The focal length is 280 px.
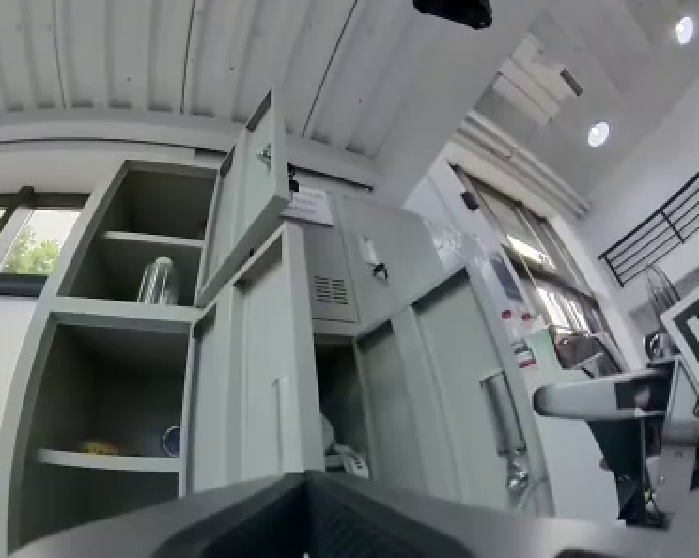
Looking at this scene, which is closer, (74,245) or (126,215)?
(74,245)

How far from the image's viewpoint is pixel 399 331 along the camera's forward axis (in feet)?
1.459

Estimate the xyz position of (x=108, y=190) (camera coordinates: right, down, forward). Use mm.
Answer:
(-515, -223, 493)

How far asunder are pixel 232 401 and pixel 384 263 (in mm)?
468

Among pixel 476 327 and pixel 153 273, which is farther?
pixel 153 273

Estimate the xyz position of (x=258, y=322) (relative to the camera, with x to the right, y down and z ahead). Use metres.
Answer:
(-0.096, 0.044, 0.285)

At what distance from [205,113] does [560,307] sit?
13.417ft

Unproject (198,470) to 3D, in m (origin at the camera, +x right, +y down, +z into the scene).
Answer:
(-0.185, 0.236, 0.268)

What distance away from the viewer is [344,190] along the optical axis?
5.816 feet

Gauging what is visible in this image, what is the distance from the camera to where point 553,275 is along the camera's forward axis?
3.522 metres

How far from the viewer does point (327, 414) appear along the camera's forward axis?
1.791 feet

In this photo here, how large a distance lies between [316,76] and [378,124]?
1.583 ft

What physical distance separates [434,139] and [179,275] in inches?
62.08

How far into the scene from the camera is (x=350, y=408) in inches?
19.03

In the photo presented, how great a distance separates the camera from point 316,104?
1.573m

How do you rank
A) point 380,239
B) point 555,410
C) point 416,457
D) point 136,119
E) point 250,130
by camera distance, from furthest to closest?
point 136,119 → point 380,239 → point 250,130 → point 416,457 → point 555,410

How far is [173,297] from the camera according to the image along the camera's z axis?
49.9 cm

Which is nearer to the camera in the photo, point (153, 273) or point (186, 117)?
point (153, 273)

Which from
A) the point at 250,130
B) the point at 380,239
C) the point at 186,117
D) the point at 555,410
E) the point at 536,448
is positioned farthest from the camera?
the point at 186,117

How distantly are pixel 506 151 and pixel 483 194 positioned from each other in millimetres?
955

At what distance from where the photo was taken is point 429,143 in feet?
5.373

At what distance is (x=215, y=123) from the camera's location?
4.759 feet

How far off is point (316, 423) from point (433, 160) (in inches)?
72.21
